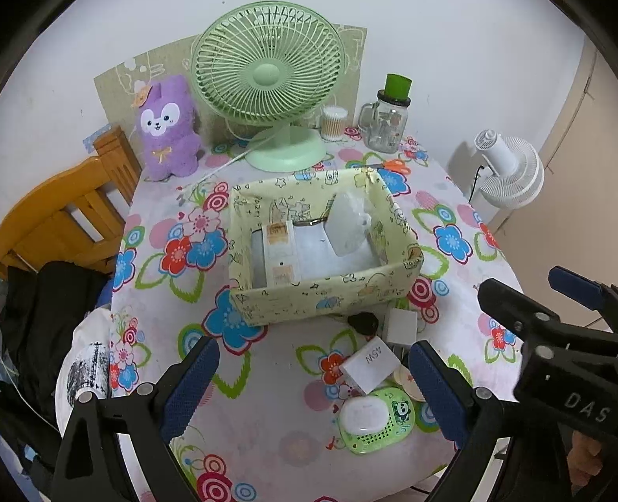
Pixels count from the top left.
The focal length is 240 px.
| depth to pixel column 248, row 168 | 46.4 centimeters |
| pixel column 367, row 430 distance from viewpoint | 19.6 centimeters |
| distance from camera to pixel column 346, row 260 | 33.7 centimeters |
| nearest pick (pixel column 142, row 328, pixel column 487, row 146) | Pixel column 142, row 328 |
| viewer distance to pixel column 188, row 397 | 7.2 centimeters |
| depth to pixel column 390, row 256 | 29.3 centimeters |
